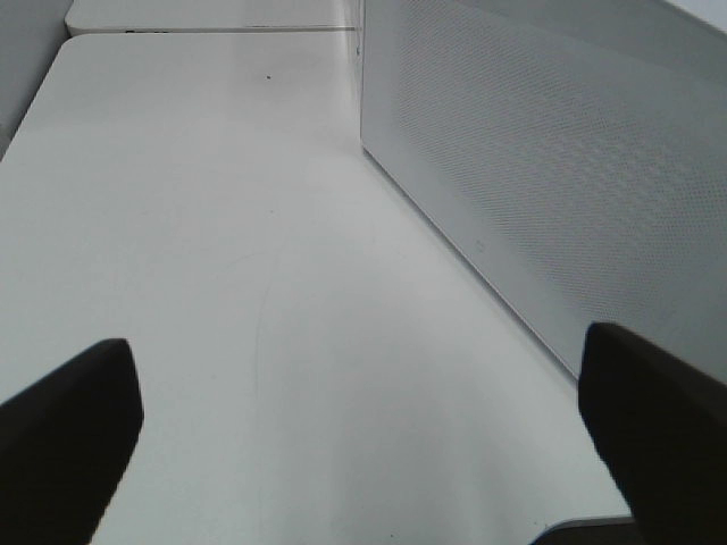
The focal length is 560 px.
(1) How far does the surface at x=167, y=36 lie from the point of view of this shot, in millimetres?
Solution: Its depth is about 689 mm.
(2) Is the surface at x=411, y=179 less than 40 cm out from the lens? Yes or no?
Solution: No
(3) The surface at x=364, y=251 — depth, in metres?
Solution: It's roughly 0.465 m from the lens.
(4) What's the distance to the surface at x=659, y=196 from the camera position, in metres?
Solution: Its depth is about 0.274 m.
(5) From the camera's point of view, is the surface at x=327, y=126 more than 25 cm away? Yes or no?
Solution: Yes
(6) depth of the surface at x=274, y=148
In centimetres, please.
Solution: Close to 55.2 cm.
